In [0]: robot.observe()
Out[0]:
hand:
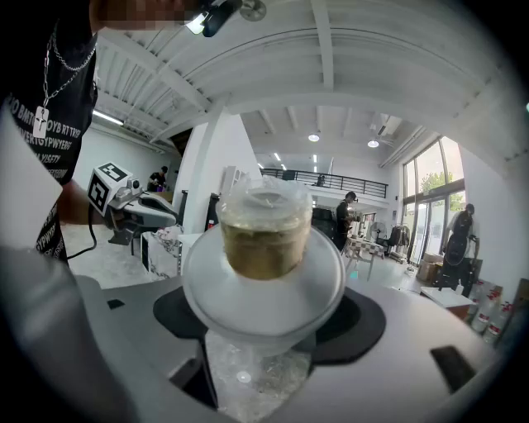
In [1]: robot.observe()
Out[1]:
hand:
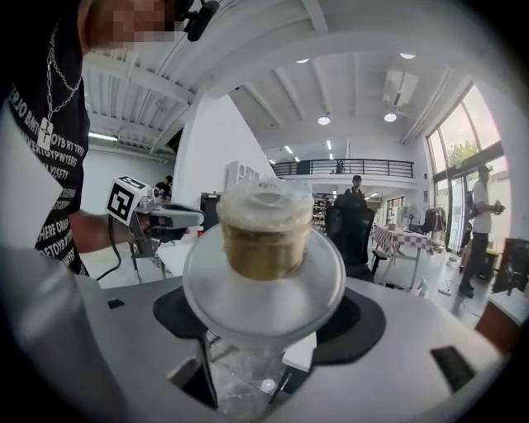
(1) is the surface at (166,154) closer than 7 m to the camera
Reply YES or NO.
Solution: YES
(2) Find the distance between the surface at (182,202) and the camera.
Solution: 1.20 m
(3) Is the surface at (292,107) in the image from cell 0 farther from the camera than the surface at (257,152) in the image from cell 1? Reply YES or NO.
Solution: YES
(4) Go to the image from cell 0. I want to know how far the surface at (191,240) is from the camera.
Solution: 1.24 m
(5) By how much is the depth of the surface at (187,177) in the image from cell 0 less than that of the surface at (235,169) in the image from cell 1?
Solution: 0.49 m
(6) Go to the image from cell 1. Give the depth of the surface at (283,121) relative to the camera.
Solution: 6.17 m
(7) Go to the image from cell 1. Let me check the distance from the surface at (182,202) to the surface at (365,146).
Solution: 7.45 m
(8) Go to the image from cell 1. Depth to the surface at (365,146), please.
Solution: 4.75 m
